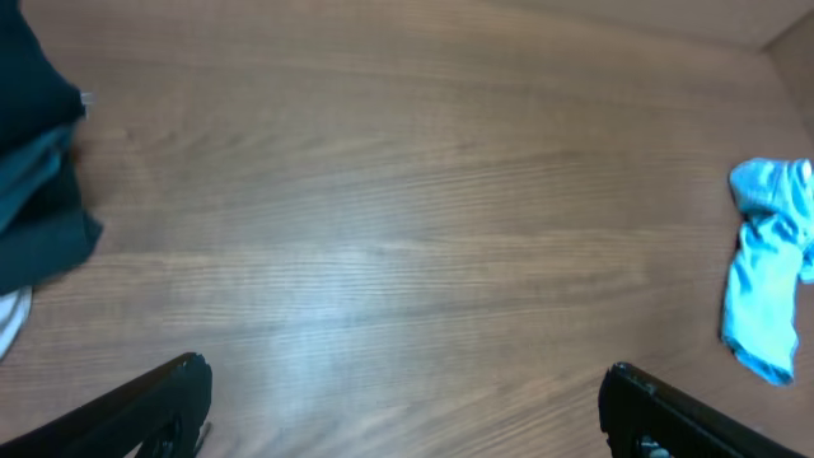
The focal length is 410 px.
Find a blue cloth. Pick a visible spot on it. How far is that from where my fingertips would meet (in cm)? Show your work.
Where the fingertips would meet: at (404, 376), depth ≈ 9.5 cm
Blue cloth: at (770, 183), depth ≈ 62.1 cm
Ahead = object depth − fingertip depth = 62.1 − 9.5 = 52.6 cm
Right of the fingertips ≈ 55.1 cm
Down from the fingertips ≈ -10.4 cm
Straight-line distance = √(ahead² + right² + down²) = √(52.6² + 55.1² + (-10.4)²) = 76.9 cm
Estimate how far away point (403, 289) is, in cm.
42.7
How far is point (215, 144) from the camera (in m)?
0.409
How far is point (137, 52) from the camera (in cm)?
41.2
